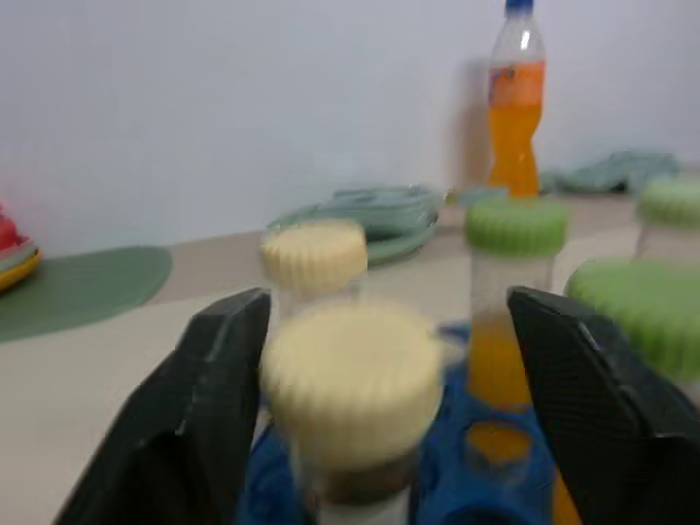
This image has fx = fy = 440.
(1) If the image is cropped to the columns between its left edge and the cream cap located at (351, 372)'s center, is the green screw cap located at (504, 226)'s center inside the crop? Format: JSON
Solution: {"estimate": "no"}
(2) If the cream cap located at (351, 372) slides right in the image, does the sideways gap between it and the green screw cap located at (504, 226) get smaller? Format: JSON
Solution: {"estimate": "yes"}
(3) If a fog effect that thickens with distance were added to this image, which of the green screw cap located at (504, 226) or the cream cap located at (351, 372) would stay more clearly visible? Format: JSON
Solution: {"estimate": "the cream cap"}
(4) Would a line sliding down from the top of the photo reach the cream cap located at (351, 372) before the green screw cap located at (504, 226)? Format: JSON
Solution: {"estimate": "no"}
